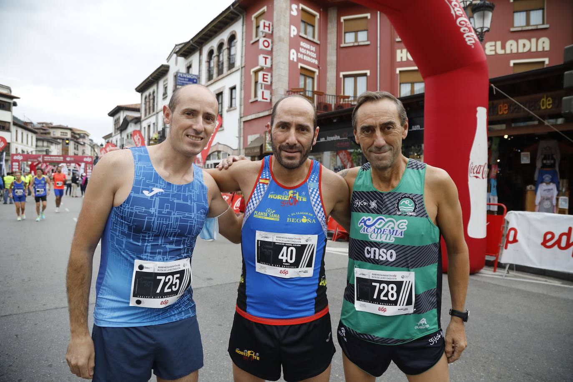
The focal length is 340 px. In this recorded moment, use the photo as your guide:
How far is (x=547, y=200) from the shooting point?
9727mm

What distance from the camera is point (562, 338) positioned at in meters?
3.81

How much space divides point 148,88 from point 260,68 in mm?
23633

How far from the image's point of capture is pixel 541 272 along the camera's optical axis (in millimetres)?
6656

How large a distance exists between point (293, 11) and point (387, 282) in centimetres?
1860

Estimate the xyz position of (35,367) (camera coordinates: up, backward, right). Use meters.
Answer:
(-1.50, -2.91, -2.13)

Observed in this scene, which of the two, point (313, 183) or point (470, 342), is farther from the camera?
point (470, 342)

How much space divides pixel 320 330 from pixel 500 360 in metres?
2.37

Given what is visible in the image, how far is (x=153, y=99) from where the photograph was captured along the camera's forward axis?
35.9 m

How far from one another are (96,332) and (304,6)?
19568 mm

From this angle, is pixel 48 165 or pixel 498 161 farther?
pixel 48 165

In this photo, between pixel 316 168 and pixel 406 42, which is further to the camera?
pixel 406 42

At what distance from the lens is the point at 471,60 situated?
593 cm

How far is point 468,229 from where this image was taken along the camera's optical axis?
6.22 metres

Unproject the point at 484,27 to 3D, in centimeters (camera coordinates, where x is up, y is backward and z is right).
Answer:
(370, -776, 449)

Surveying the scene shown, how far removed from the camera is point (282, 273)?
1.91 metres

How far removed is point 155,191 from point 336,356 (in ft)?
8.16

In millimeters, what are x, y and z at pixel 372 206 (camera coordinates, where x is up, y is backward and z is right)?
(-88, -1938, 485)

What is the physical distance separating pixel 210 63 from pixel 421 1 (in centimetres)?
2118

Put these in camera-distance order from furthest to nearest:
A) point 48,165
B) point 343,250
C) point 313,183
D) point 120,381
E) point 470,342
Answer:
point 48,165
point 343,250
point 470,342
point 313,183
point 120,381

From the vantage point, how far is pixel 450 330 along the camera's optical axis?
1886 millimetres

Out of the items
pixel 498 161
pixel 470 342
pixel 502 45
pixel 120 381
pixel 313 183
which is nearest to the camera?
pixel 120 381

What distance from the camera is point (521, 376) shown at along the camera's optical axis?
2951mm
